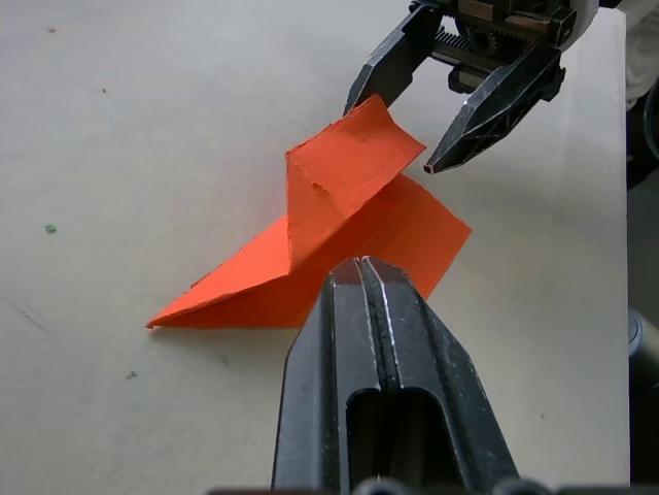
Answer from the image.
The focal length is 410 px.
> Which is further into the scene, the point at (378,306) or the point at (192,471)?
point at (192,471)
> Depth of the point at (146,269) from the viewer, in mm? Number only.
152
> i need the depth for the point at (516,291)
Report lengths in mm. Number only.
190
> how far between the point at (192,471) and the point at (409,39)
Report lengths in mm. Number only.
198
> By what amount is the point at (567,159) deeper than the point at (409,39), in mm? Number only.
89
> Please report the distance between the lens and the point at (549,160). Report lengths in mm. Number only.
275
